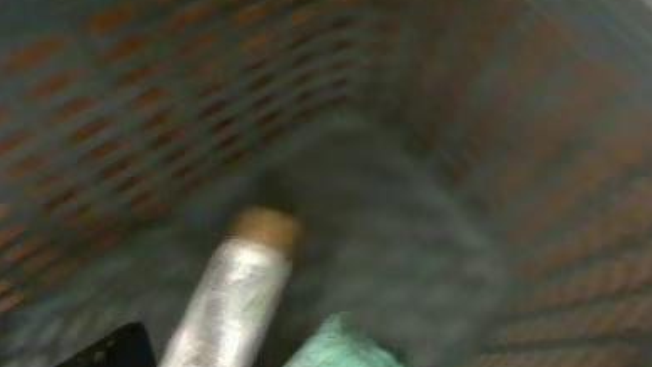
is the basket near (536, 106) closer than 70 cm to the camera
yes
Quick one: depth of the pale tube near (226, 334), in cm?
35.6 cm
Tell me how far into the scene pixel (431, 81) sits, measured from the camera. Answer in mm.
387 mm
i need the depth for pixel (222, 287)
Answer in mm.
366 mm
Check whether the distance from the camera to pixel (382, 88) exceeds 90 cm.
no
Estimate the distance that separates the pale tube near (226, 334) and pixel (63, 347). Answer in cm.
13.6 cm
